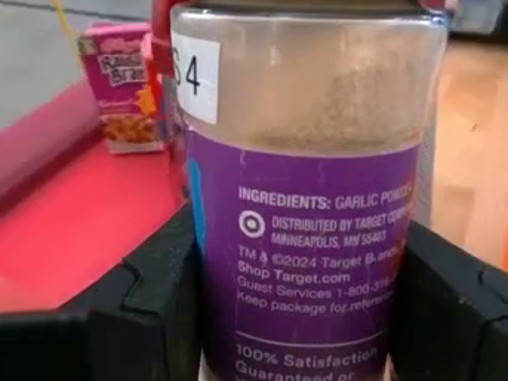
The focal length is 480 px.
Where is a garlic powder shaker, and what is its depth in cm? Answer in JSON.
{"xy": [307, 147], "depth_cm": 6.4}
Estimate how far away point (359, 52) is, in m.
0.061
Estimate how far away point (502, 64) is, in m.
0.564
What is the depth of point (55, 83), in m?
2.519
